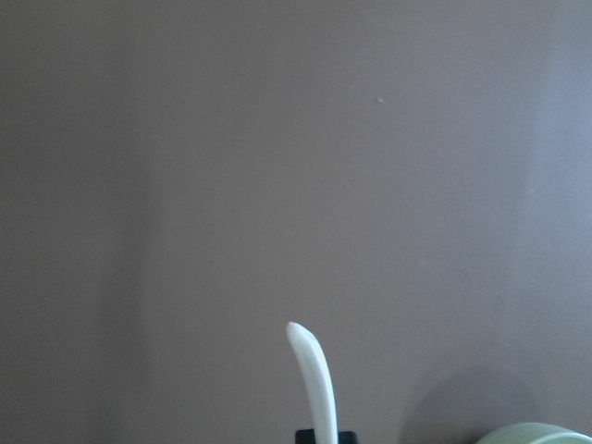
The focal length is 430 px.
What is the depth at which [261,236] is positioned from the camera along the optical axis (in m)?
0.285

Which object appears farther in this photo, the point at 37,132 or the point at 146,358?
the point at 146,358

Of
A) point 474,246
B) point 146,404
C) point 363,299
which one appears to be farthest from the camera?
point 474,246

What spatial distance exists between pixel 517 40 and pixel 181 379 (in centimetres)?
35.0

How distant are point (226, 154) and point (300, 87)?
2.67 inches

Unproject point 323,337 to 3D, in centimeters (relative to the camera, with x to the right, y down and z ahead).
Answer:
(1.9, 7.9, 30.0)

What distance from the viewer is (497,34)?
1.078 ft

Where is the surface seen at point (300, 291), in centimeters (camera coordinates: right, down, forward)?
(0.3, 4.6, 29.4)

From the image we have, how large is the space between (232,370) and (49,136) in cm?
18.2

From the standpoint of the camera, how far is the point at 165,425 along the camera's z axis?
0.273 meters

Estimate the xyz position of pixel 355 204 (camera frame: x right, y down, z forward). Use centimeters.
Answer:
(4.2, -1.4, 30.3)

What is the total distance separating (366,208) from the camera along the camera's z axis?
30.5cm

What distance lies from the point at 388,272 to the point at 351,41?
164 mm

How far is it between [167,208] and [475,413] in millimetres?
281

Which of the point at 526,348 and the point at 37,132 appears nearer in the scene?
the point at 37,132

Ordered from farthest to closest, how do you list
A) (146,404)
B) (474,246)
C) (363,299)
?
(474,246) → (363,299) → (146,404)

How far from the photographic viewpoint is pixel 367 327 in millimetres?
309

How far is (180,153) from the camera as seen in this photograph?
26.9 cm

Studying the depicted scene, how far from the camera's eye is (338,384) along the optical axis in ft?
1.000

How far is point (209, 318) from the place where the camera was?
0.912 feet

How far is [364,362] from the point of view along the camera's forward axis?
310 mm

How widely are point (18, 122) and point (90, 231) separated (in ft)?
0.239

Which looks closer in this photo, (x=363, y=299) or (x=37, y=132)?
(x=37, y=132)
